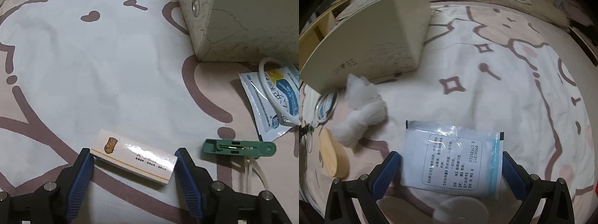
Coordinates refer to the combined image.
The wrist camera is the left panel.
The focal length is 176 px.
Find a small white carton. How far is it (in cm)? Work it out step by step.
Position in the image: (132, 159)
Edges: (93, 142), (173, 170)
Apparent size = √((173 - 93)² + (170 - 142)²) = 85 px
True size ≈ 5.6 cm
Distance from the camera = focal length × true size / apparent size = 176 × 5.6 / 85 = 11.6 cm
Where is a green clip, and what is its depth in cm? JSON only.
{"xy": [238, 149], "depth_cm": 10.0}
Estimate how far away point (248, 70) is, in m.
0.151
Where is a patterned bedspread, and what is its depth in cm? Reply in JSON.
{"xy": [76, 61], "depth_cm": 16.8}
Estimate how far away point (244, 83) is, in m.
0.131
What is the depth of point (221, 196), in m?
0.067
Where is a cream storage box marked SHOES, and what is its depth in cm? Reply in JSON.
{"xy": [262, 12], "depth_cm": 9.5}
